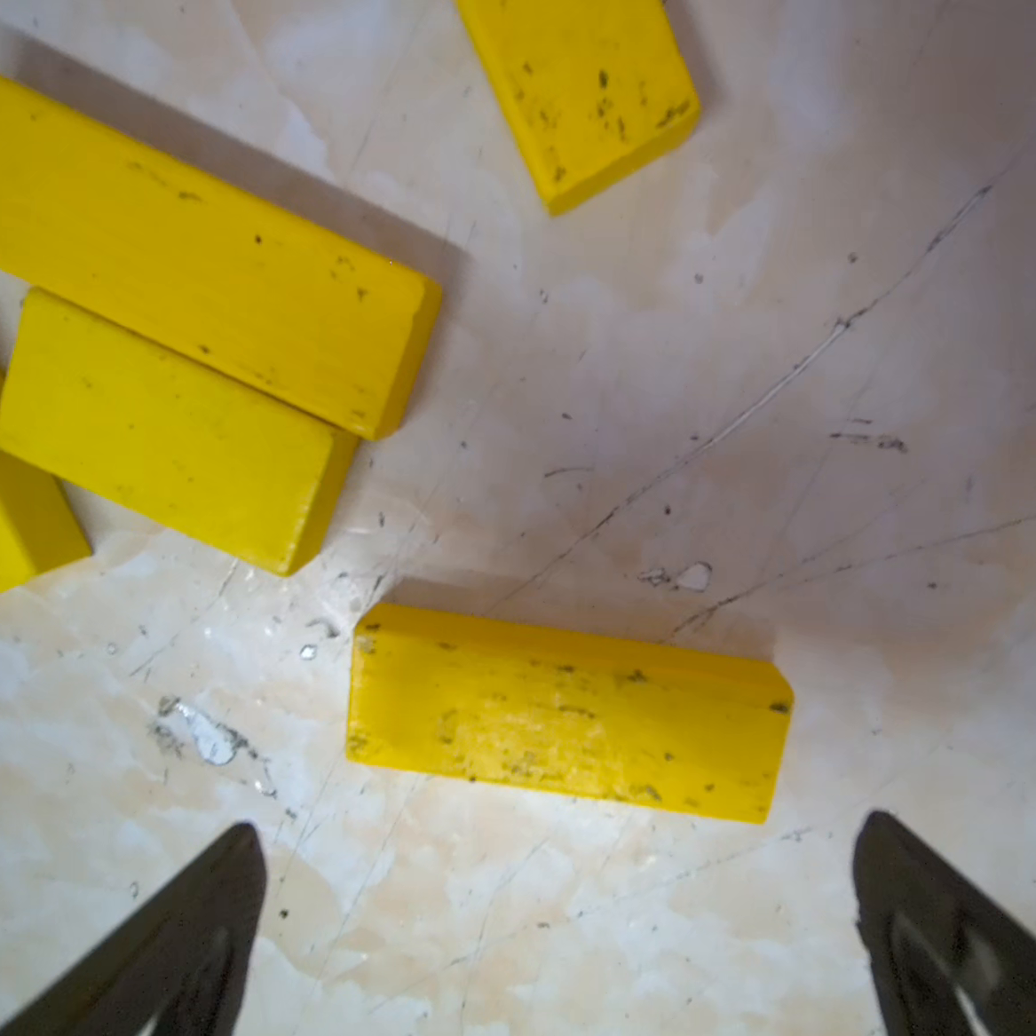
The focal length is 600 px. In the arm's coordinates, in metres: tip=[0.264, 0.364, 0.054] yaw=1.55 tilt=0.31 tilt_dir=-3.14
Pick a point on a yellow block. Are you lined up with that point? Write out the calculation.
Yellow block: pixel (53, 197)
Spot straight below the gripper: (545, 766)
Error right in the picture ≈ -0.091 m
Error up in the picture ≈ 0.103 m
Picture right, in the arm's axes = (cos(yaw), sin(yaw)) = (cos(1.55), sin(1.55)) = (0.021, 1.000)
Picture up, in the arm's axes = (-sin(yaw), cos(yaw)) = (-1.000, 0.021)
Move = error right · picture right + error up · picture up = -0.091 · (0.021, 1.000) + 0.103 · (-1.000, 0.021) = (-0.105, -0.089) m
Goal = tip + move = (0.264, 0.364) + (-0.105, -0.089) = (0.159, 0.275) m
Length of the move = √((-0.105)² + (-0.089)²) = 0.138 m
Lined up (within 0.02 m)? 0.138 ≥ 0.02, so no
